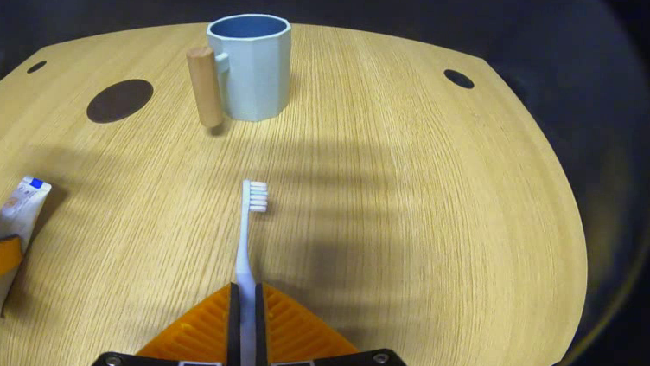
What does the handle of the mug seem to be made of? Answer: Wood
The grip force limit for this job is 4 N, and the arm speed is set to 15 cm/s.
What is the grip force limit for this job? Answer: The grip force limit is 4 N.
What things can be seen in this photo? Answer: A mug, a toothbrush, a white tube, and orange gripper fingers can be seen at a wooden-looking table.
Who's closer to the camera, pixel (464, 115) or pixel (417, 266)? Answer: pixel (417, 266)
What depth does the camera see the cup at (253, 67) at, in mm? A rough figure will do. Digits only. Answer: 214
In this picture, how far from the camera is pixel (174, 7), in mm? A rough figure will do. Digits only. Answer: 362
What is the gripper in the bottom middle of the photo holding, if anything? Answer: It is holding a white toothbrush by its handle.
